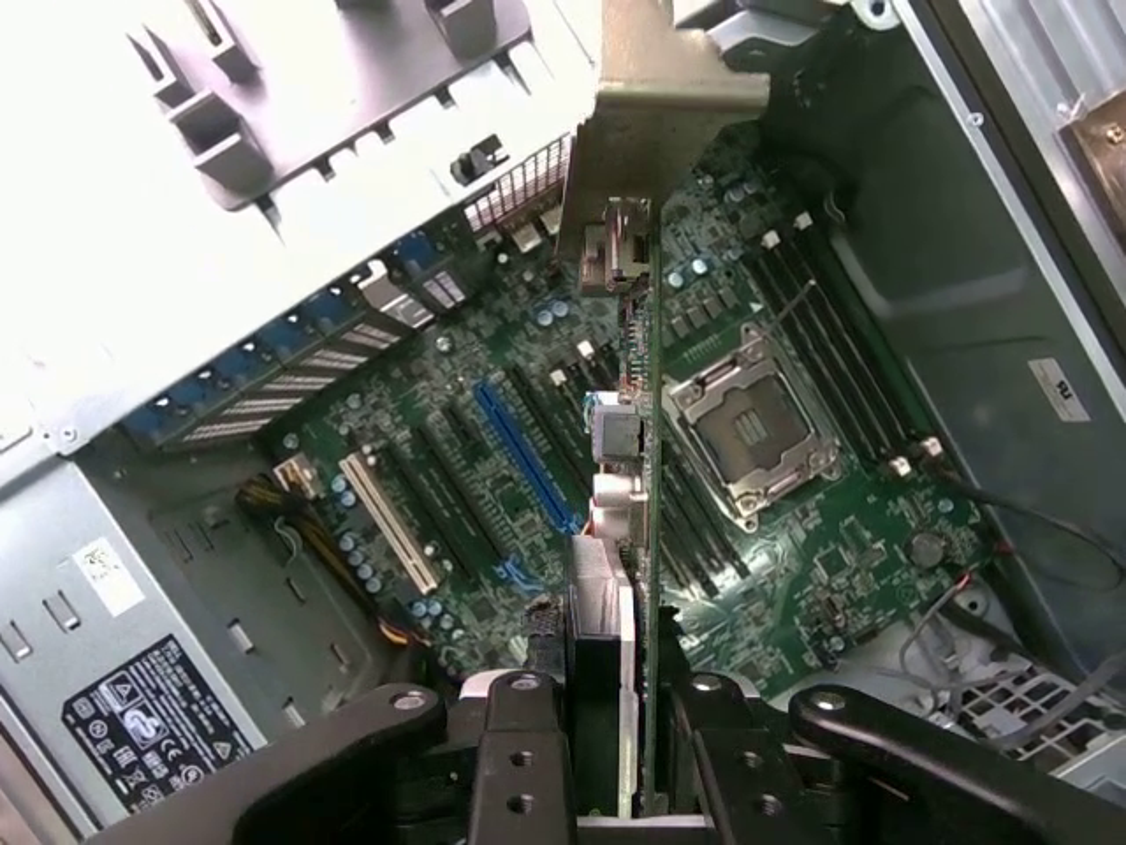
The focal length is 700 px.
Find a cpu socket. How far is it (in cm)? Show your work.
Location: (748, 426)
Opposite edges: (707, 369), (794, 488)
Size in pixels = sqrt((794 - 707)**2 + (488 - 369)**2) = 147 px
Real size ~ 8.3 cm
Depth = focal length * real size / size in pixels = 700 * 8.3 / 147 = 39.5 cm
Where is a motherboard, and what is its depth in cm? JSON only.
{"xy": [451, 467], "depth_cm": 38.4}
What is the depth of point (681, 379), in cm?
38.4
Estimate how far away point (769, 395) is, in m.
0.39
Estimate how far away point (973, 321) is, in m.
0.31
